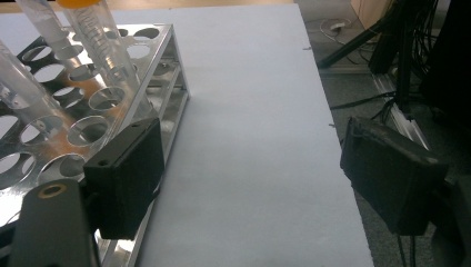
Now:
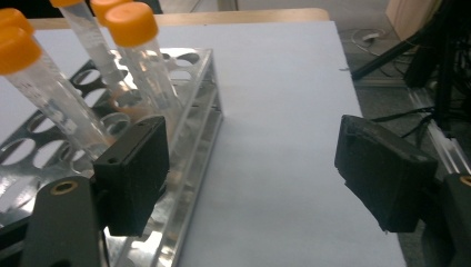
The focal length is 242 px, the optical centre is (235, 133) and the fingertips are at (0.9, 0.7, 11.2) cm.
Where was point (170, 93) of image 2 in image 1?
[128, 67]
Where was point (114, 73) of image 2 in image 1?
[68, 49]
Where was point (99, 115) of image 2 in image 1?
[50, 89]
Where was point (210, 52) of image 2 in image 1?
[170, 27]
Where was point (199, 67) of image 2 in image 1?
[158, 41]
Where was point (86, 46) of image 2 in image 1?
[34, 21]
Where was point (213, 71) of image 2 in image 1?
[176, 49]
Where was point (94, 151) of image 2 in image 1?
[47, 129]
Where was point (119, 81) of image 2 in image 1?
[73, 57]
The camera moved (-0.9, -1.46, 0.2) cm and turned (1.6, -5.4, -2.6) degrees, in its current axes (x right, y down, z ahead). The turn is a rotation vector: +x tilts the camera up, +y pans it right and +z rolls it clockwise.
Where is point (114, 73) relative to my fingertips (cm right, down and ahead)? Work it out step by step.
In image 1: (68, 49)
Lens distortion: small
With the camera's turn undone = (68, 49) rotated by (-1.6, 5.4, 2.6) degrees = (105, 54)
Shift in y = 54 - 73 = -19 px
Pixels from centre = 54 - 133 = -79 px
Depth = (focal length * move down - pixels from centre * move ahead) / shift = (242 * (-1.46) - (-79) * 0.2) / (-19) = (-353.32 - (-15.8)) / (-19) = -337.52 / (-19) = 17.8 cm
Right of the camera = (x - centre x) * depth / focal length = (114 - 235) * 17.8 / 242 = -8.9 cm
Down from the camera = (y - centre y) * depth / focal length = (73 - 133) * 17.8 / 242 = -4.4 cm
From the fingertips = (right, down, depth) - fingertips = (-8.9, -4.4, 17.8) - (0.9, 0.7, 11.2) = (-9.8, -5.1, 6.6) cm
Between the fingers? no
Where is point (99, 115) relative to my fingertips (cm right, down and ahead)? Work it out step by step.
In image 1: (50, 89)
Lens distortion: small
With the camera's turn undone = (50, 89) rotated by (-1.6, 5.4, 2.6) degrees = (86, 91)
Shift in y = 91 - 115 = -24 px
Pixels from centre = 91 - 133 = -42 px
Depth = (focal length * move down - pixels from centre * move ahead) / shift = (242 * (-1.46) - (-42) * 0.2) / (-24) = (-353.32 - (-8.4)) / (-24) = -344.92 / (-24) = 14.4 cm
Right of the camera = (x - centre x) * depth / focal length = (99 - 235) * 14.4 / 242 = -8.1 cm
Down from the camera = (y - centre y) * depth / focal length = (115 - 133) * 14.4 / 242 = -1.1 cm
From the fingertips = (right, down, depth) - fingertips = (-8.1, -1.1, 14.4) - (0.9, 0.7, 11.2) = (-9.0, -1.8, 3.2) cm
Between the fingers? no
